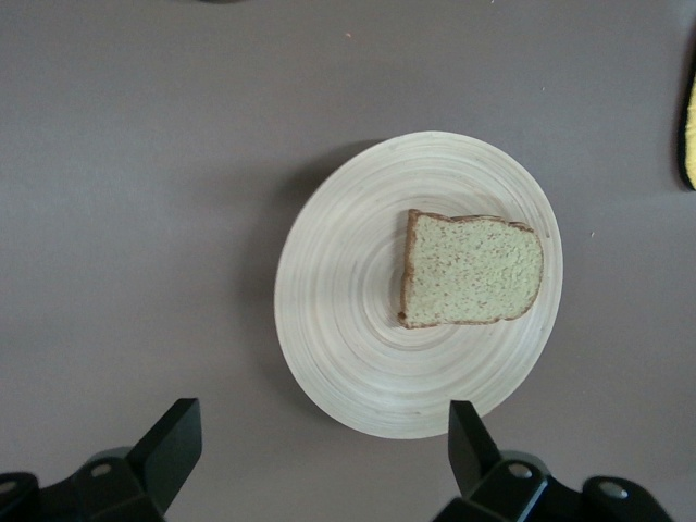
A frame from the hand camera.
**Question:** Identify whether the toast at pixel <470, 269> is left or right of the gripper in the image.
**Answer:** Right

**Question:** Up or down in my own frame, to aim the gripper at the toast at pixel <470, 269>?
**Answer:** Up

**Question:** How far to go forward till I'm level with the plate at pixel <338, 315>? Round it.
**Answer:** 24 centimeters

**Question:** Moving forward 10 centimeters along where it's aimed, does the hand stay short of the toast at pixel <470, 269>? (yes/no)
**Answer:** Yes

